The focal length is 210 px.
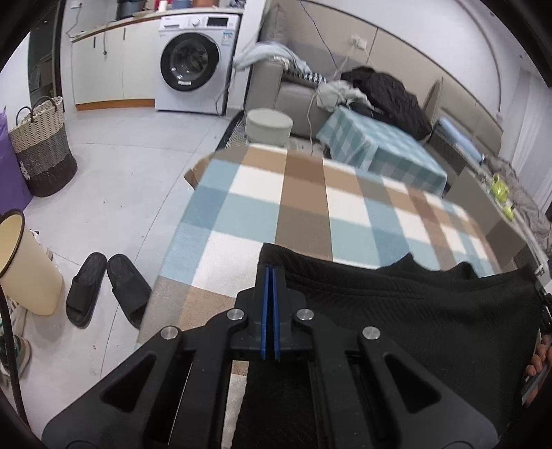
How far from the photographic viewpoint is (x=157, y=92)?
4.854 ft

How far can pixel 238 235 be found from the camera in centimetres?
24.3

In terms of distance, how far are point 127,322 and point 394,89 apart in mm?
2280

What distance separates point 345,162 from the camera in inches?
45.19

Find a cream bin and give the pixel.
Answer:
(24, 266)

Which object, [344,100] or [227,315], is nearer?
[227,315]

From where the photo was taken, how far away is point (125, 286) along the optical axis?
580 millimetres

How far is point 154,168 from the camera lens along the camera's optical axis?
43.16 inches

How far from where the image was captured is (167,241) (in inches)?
31.71

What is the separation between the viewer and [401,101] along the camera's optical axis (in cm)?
133.0

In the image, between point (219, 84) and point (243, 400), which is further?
point (219, 84)

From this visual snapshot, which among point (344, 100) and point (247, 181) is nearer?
point (247, 181)

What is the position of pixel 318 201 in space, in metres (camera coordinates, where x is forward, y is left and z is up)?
(0.319, -0.074, 0.025)

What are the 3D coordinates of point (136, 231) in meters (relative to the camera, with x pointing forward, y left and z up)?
(0.795, 0.581, -0.059)

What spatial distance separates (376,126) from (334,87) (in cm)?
42.8

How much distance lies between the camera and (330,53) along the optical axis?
1.596 m

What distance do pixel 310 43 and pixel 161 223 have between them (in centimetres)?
208.9

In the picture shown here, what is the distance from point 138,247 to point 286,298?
85.7 cm
